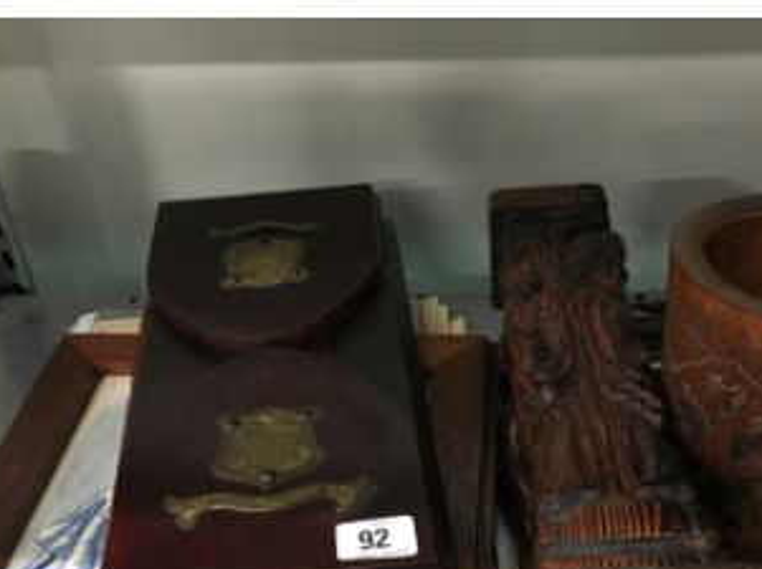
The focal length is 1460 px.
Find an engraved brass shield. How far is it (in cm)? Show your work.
Location: (267, 446)
Edges: (216, 453), (317, 441)
Size in pixels = √((317 − 216)² + (453 − 441)²) = 102 px
Real size ≈ 4.6 cm
Depth = focal length × real size ÷ size in pixels = 1460 × 4.6 ÷ 102 = 65.8 cm
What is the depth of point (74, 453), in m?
0.78
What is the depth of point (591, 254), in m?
0.72
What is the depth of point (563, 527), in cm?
62.2
